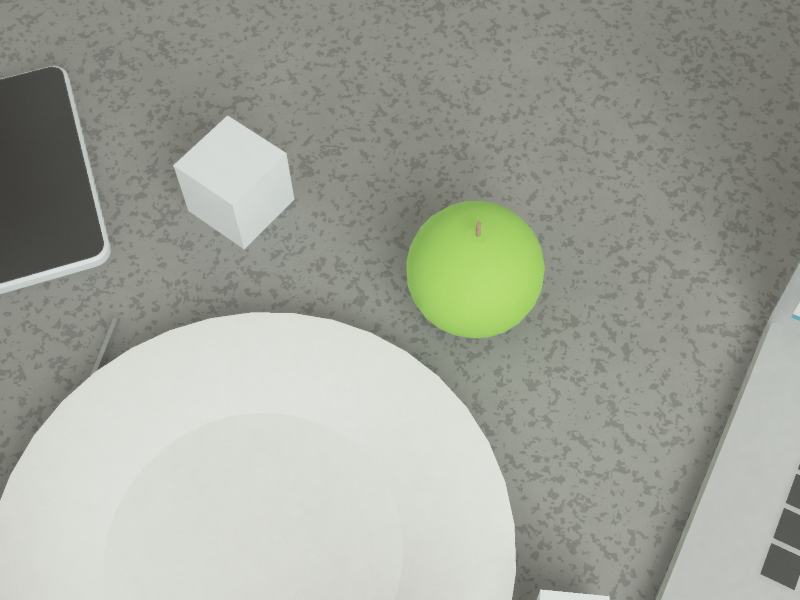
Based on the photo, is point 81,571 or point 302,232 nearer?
point 81,571

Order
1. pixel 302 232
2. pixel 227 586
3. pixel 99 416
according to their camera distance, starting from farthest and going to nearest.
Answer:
1. pixel 302 232
2. pixel 99 416
3. pixel 227 586

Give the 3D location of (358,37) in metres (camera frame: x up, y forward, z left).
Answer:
(0.165, 0.670, 0.026)

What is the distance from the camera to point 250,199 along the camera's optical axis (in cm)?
56.8

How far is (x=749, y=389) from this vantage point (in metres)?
0.53

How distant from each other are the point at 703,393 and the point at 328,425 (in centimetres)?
19.2

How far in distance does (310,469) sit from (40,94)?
11.53 inches

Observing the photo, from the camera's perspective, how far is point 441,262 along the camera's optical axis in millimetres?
518

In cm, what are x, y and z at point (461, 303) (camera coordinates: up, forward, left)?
(-0.2, 51.7, -3.0)

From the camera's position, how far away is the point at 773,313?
54.8cm

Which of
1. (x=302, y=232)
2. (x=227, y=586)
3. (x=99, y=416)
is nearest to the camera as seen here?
(x=227, y=586)

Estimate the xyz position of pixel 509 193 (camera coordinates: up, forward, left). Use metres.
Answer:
(0.061, 0.609, -0.063)

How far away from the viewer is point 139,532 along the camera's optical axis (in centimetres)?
51.0

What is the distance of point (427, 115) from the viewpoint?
0.64 meters

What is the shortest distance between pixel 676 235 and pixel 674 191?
3.0cm

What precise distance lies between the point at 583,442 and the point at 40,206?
12.82 inches

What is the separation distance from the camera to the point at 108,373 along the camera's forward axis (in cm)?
54.0

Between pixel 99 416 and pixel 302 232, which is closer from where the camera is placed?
pixel 99 416

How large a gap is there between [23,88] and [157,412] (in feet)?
0.78

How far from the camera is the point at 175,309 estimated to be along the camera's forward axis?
0.57 meters

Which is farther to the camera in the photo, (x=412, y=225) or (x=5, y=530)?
(x=412, y=225)

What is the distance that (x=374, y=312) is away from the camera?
57.2 centimetres

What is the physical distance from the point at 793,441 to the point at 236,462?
0.894 ft
